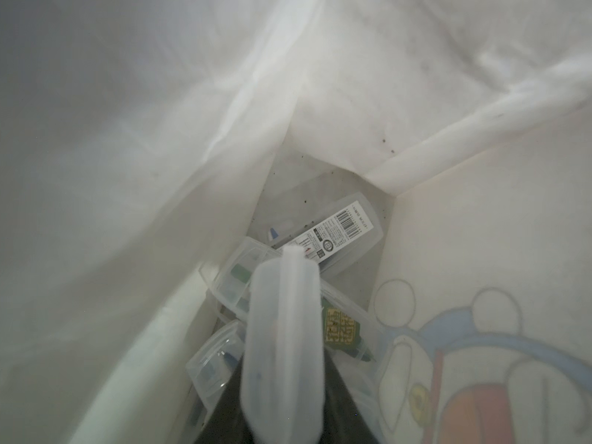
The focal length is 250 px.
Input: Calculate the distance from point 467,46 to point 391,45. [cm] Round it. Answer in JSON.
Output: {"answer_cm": 2}
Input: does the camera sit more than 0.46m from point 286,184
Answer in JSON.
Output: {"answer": false}
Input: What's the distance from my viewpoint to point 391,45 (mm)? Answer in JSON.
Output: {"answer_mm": 86}
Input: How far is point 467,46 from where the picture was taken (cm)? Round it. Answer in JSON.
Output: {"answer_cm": 8}
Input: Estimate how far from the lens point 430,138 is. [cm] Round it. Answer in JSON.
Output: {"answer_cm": 11}
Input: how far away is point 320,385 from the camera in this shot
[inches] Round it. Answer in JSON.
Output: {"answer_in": 3}
